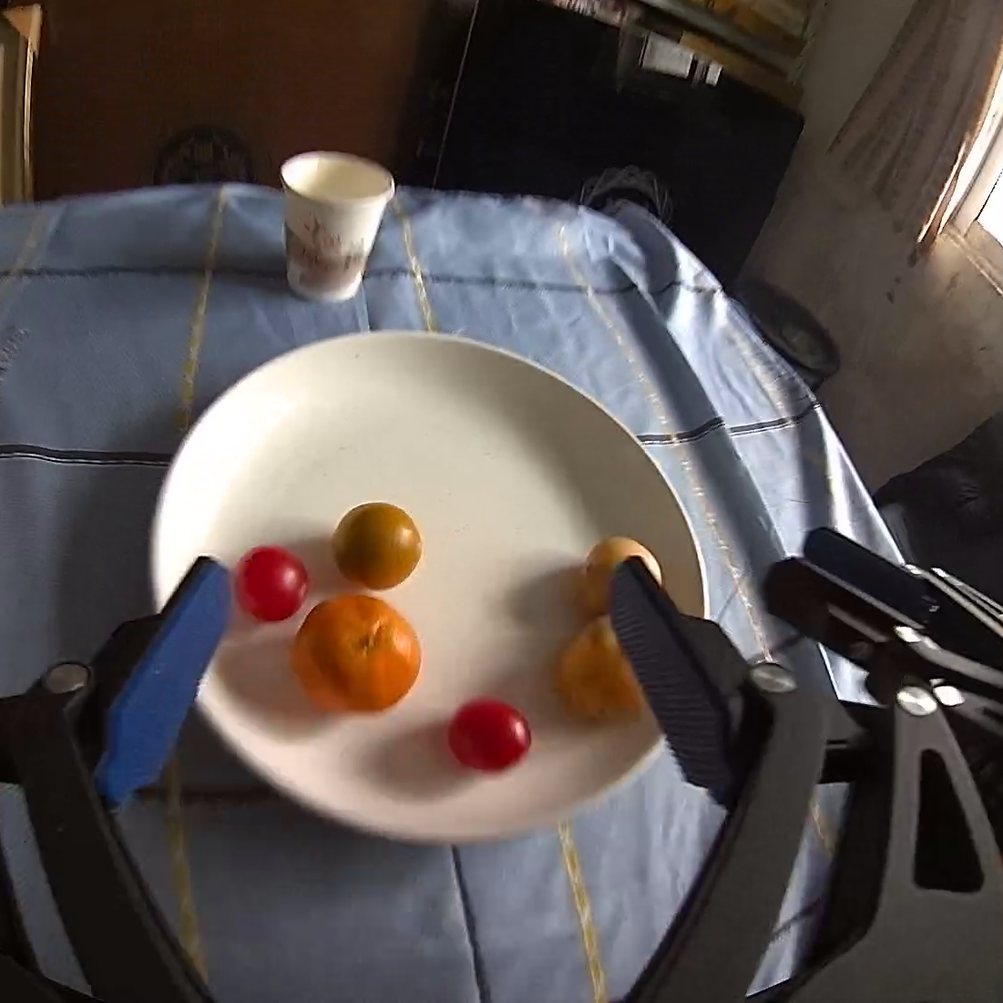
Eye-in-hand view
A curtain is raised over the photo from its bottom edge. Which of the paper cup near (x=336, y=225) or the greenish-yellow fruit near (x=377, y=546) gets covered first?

the greenish-yellow fruit

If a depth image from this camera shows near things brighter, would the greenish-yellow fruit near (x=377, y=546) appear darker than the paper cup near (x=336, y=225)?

no

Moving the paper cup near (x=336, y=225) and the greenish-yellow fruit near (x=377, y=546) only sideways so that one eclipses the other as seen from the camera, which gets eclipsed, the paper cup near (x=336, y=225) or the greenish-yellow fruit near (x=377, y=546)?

the paper cup

